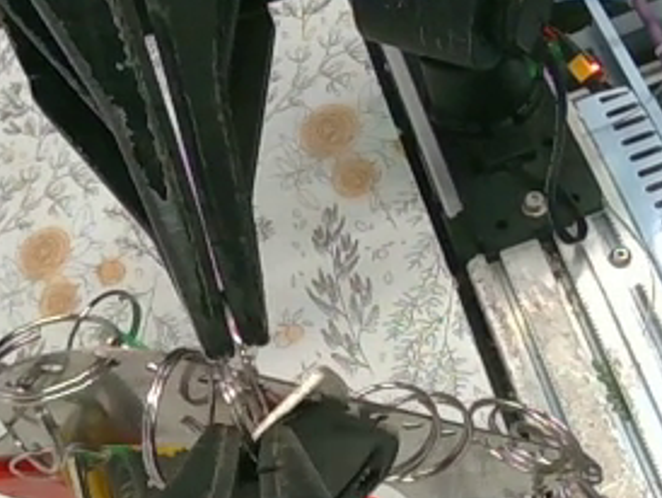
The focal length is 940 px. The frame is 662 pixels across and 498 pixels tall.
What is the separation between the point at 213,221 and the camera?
5.79 inches

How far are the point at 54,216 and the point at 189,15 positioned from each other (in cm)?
51.1

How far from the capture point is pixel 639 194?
1.714 ft

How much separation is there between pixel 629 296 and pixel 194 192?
0.39 m

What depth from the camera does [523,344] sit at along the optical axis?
1.642 feet

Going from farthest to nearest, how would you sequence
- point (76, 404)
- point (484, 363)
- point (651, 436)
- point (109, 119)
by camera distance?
1. point (484, 363)
2. point (651, 436)
3. point (76, 404)
4. point (109, 119)

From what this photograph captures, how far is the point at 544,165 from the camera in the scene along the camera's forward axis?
53.3 centimetres

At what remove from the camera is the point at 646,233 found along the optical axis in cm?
51.1

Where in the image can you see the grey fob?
[51, 390]

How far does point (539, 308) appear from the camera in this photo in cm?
50.6

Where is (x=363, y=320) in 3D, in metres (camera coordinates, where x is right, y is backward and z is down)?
(0.018, -0.528, 0.041)

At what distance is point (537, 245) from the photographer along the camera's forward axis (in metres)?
0.52

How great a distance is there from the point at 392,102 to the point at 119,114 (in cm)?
46.5

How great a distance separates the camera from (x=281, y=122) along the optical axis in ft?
2.01

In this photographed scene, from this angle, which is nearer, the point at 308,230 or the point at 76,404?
the point at 76,404

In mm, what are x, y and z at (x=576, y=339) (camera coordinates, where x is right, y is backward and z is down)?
(125, -492, 47)

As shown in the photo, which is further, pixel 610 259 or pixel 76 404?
pixel 610 259

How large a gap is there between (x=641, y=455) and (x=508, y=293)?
0.365 feet
